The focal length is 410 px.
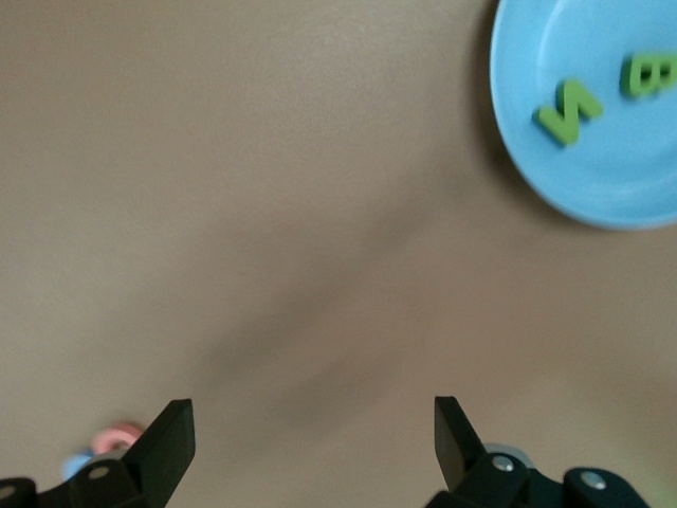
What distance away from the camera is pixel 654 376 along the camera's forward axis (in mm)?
312

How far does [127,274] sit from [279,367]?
0.400 ft

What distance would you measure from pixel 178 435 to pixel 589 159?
0.915 feet

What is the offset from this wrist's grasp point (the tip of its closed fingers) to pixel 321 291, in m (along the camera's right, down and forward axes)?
(-0.003, -0.035, 0.118)

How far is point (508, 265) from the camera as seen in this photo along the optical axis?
28.3 cm

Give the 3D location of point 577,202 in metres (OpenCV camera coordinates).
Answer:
(0.152, -0.034, 0.262)

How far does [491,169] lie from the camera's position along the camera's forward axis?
0.266m

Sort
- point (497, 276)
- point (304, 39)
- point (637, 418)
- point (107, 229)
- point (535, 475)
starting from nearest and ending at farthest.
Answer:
point (535, 475)
point (304, 39)
point (107, 229)
point (497, 276)
point (637, 418)

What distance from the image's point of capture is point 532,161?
0.258 meters

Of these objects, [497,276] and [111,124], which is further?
[497,276]

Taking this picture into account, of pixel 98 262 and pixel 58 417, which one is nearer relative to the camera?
pixel 98 262

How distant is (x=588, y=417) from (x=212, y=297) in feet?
0.990

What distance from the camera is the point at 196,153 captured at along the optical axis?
0.255 metres

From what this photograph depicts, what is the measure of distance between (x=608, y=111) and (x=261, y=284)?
0.250 m

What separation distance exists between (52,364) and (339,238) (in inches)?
8.69

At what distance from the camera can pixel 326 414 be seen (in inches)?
12.06

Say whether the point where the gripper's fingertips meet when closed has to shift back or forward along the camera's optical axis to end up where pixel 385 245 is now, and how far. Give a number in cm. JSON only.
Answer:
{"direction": "forward", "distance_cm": 11.2}

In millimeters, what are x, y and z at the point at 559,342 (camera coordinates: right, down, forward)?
(161, 64, 301)

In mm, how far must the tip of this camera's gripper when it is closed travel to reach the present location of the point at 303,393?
144

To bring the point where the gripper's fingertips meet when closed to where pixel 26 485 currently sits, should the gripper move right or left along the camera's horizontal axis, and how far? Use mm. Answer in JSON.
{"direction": "left", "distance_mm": 65}

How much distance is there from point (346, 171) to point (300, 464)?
0.225 metres

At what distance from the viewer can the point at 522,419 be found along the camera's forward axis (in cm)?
31.6

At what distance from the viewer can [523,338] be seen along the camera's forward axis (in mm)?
298

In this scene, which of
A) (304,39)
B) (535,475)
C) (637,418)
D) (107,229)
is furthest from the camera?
(637,418)

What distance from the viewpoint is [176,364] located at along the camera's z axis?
290 millimetres

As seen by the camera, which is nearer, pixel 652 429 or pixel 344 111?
pixel 344 111

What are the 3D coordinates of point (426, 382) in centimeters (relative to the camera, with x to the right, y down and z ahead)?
(6.4, 9.4, 30.3)
